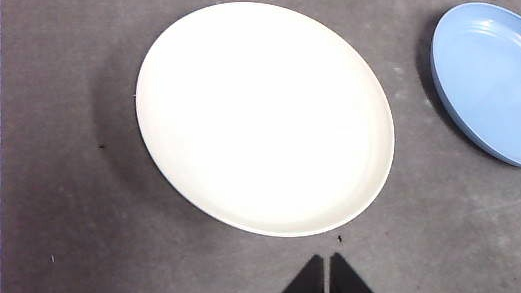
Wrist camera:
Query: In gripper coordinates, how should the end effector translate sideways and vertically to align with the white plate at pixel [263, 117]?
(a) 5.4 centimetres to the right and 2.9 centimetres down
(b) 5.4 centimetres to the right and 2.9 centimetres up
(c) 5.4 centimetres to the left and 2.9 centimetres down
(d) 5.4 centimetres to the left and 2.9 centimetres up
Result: c
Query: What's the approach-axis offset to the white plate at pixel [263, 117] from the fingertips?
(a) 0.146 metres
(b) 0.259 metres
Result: b
